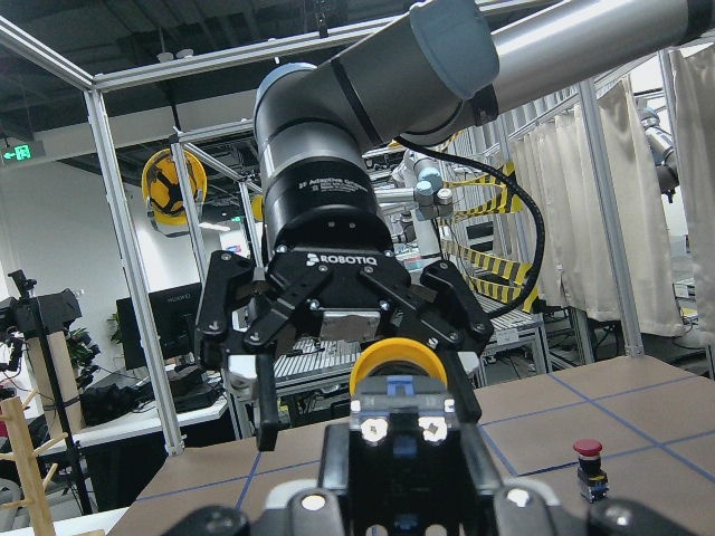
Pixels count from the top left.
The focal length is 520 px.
Input: The spot at (x=283, y=51) is how far from the spot at (x=630, y=41)? [m] Round it. Reply in plain English.
Output: Somewhere around 1.0 metres.
Input: Check whether the distance from the camera to the spot at (x=689, y=76) exceeds 5 metres. Answer yes or no.
Output: No
Input: What's the front-to-back distance from the spot at (x=630, y=41) to the spot at (x=64, y=343), relative to the camera? [m] Round it. Reply in plain English.
Output: The spot at (x=64, y=343) sits 1.5 metres further back.
Input: distance camera the spot at (x=323, y=257)
[m] Round it. Reply in plain English.
Output: It's about 0.3 metres away.
Input: Pick the farther one: the spot at (x=283, y=51) or the spot at (x=118, y=415). Reply in plain English.
Output: The spot at (x=118, y=415), by depth.
Input: How far is the spot at (x=658, y=256) from where the picture was taken? [m] Round it. Reply in plain English.
Output: The camera is 2.3 metres from the spot at (x=658, y=256).
Input: Distance, the spot at (x=64, y=343) to the spot at (x=323, y=257)? [m] Round it. Reply in plain English.
Output: ~2.1 metres
Input: I need the actual distance from the spot at (x=689, y=76) to the spot at (x=658, y=256), not the on-screen one. [m] Round it. Reply in plain English.
Output: About 0.7 metres, straight-line.
